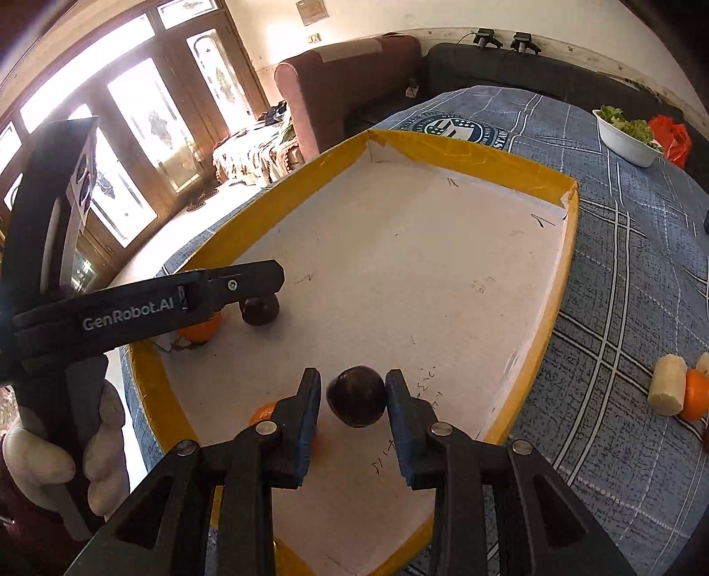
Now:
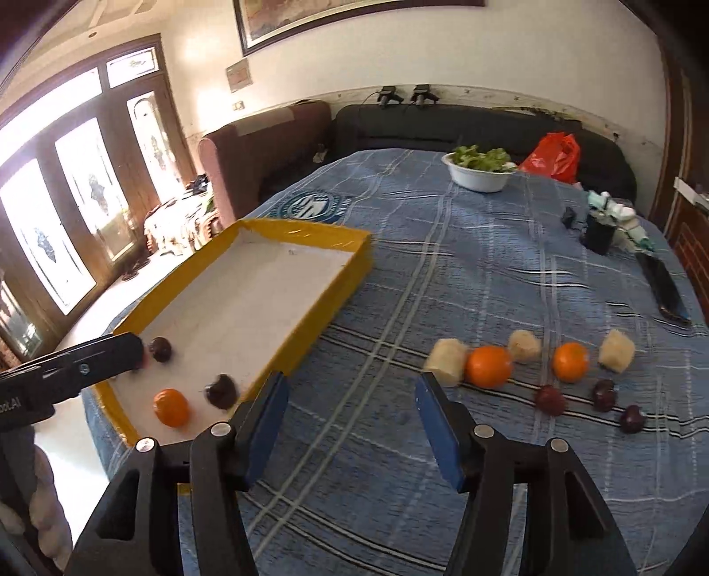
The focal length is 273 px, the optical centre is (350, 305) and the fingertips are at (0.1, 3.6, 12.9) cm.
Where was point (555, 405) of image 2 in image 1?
out of view
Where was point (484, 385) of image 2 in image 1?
[689, 417]
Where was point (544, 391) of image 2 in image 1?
out of view
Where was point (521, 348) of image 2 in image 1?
out of view
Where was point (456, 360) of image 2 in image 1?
[683, 386]
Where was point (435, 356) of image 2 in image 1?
[669, 377]
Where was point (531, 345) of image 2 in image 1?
out of view
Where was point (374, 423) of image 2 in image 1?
[601, 463]
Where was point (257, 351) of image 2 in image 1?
[440, 332]
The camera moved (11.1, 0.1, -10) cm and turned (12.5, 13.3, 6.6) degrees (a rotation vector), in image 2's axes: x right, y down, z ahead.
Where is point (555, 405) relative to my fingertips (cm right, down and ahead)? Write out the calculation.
Same point in image 1: out of view, so can't triangulate
Depth ~ 15.9 cm
Right of the camera ~ 16.2 cm
Down from the camera ~ 7.9 cm
Offset = (right, down, depth) - fingertips = (16.2, 7.9, 15.9) - (0.1, 3.6, 12.9) = (16.1, 4.3, 3.0) cm
Between the fingers? no
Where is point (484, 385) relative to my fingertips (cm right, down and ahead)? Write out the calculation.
Same point in image 1: (689, 417)
Lens distortion: too large to triangulate
Depth ~ 18.4 cm
Right of the camera ~ 10.3 cm
Down from the camera ~ 6.1 cm
Offset = (right, down, depth) - fingertips = (10.3, 6.1, 18.4) - (0.1, 3.6, 12.9) = (10.2, 2.5, 5.5) cm
Between the fingers? no
